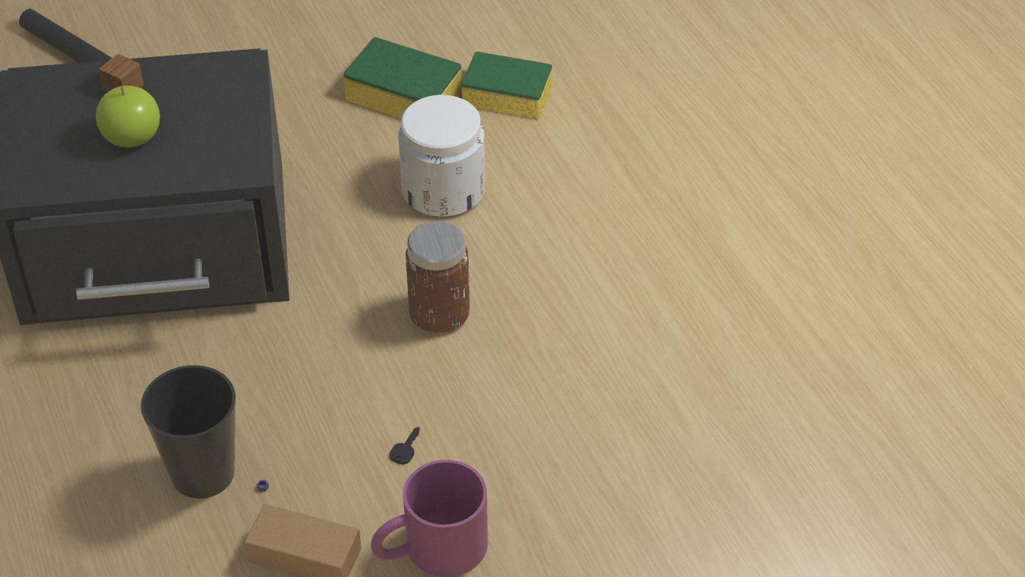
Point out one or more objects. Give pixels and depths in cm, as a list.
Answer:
- cup (190, 413): 172.7 cm

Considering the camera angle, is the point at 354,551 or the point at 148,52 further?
the point at 148,52

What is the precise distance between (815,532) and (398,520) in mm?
382

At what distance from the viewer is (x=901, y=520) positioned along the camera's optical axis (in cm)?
170.4

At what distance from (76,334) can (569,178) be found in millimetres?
546

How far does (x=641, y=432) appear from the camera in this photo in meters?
1.77

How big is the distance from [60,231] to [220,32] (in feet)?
1.61

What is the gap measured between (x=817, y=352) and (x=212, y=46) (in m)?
0.81

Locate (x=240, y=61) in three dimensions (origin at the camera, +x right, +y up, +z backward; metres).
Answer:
(-0.278, 0.232, -1.898)

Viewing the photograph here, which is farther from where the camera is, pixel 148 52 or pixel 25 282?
pixel 148 52

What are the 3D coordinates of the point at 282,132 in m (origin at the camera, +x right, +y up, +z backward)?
(-0.255, 0.173, -2.064)

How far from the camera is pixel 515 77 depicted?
2074 mm

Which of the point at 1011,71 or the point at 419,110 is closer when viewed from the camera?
the point at 419,110

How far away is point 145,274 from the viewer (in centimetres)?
182.3

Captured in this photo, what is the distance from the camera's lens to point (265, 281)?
1890 mm

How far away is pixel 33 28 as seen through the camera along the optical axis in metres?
2.16

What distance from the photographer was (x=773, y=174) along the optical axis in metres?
2.02

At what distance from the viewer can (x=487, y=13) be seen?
2.21 m
